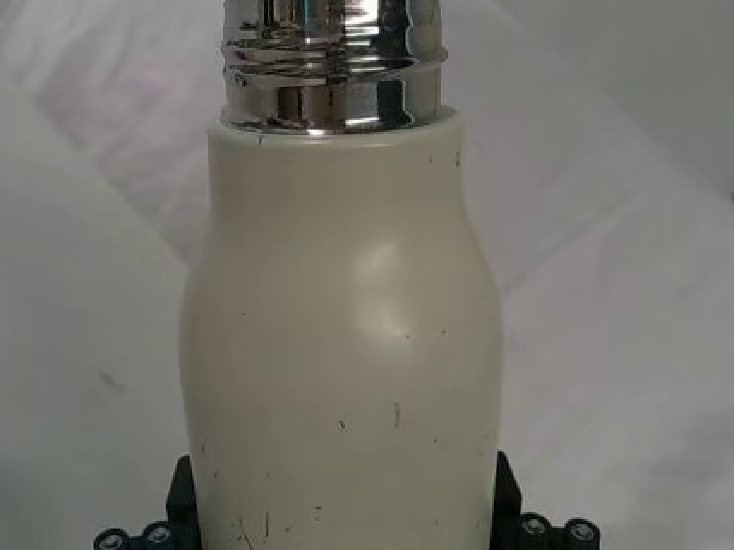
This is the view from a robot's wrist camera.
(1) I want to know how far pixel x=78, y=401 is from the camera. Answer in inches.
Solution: 14.1 in
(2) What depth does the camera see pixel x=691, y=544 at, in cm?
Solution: 51.5 cm
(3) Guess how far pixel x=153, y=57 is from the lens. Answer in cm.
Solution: 59.1 cm
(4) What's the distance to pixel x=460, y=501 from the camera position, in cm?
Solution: 14.1 cm
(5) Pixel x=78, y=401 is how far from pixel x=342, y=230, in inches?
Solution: 11.7 in
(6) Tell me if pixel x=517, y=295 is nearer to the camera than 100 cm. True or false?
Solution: True
